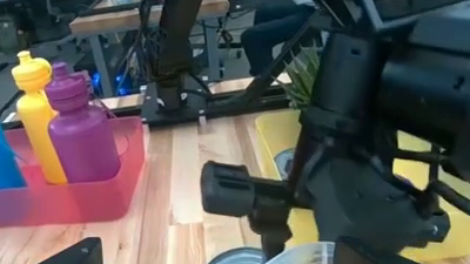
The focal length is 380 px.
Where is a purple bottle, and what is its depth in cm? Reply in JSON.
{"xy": [82, 136], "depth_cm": 44.3}
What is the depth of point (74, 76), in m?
0.43
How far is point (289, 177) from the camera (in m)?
0.28
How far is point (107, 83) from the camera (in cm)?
204.6
